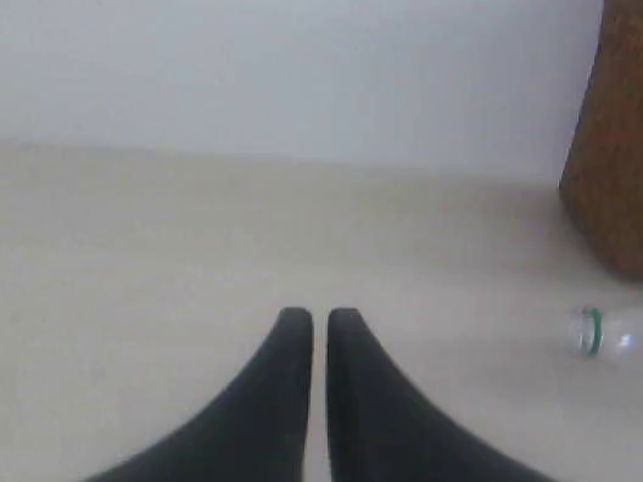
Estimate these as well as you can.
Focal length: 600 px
### How far into the scene is the point at [588, 259], counting from the camera? I need it in mm. Answer in JSON.
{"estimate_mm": 547}

### In terms of distance to the camera, which is greater: the point at [180, 160] or the point at [630, 421]? Answer in JSON.
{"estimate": "point at [180, 160]"}

### Range to the point at [203, 331]? I need it in mm. Answer in JSON.
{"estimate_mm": 433}

